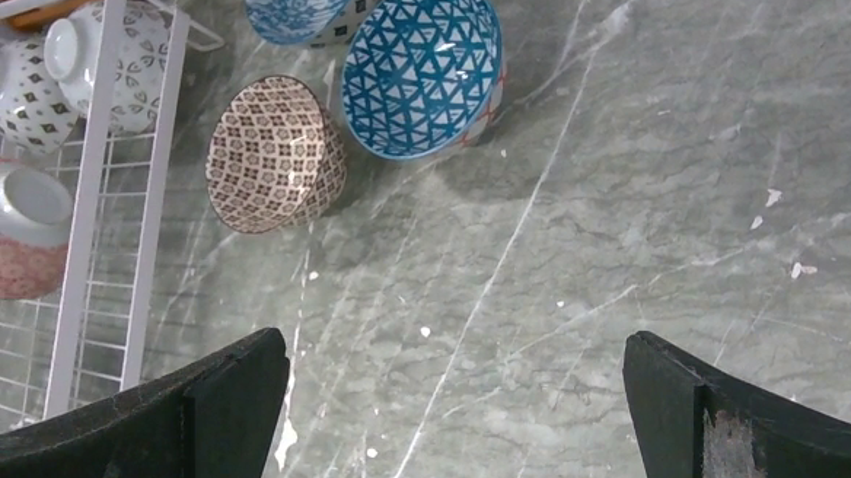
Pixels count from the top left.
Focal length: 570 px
<question>Work out how far left or right the blue bowl at 424,64 is from the claw. Use cm.</question>
<answer>Left by 3.4 cm.</answer>
<question>How much further along its pointing direction must the tool tip go to reach the level of the blue bowl at 424,64, in cm?</question>
<answer>28.3 cm.</answer>
